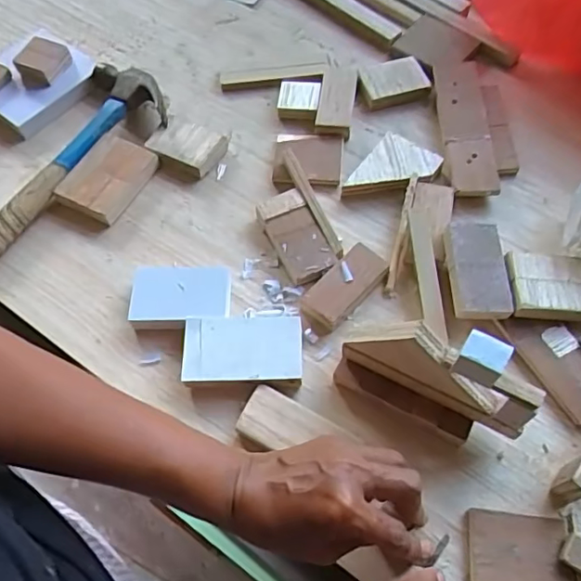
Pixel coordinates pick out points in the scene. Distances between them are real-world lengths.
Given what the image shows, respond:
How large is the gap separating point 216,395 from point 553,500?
0.829 feet

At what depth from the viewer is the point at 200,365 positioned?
16.53 inches

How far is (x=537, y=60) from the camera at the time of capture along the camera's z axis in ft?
1.95

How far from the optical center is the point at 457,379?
1.201 ft

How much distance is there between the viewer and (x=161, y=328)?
1.497ft

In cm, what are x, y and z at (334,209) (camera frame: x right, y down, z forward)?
(4.1, -7.5, 51.1)

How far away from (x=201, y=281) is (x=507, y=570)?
0.993ft

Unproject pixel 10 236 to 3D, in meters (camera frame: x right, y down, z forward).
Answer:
(-0.248, -0.048, 0.488)

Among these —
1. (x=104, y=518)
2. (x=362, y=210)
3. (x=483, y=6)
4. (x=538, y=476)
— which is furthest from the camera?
(x=483, y=6)

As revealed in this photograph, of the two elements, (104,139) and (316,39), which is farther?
(316,39)

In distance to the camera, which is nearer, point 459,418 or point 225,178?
point 459,418

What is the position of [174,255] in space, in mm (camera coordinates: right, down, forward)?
(-104, -31, 495)

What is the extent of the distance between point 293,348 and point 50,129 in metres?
0.35

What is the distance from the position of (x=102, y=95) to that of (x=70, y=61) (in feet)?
0.14

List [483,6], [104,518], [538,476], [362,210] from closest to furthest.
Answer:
[538,476] < [104,518] < [362,210] < [483,6]

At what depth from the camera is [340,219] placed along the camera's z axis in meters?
0.51

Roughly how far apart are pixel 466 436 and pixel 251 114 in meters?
0.38

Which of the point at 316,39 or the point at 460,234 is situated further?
the point at 316,39

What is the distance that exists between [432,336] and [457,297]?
0.312 feet

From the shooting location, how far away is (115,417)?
1.015 ft

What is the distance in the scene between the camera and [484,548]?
36.4cm

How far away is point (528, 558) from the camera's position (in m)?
0.36

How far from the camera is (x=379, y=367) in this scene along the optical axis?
40.5 centimetres
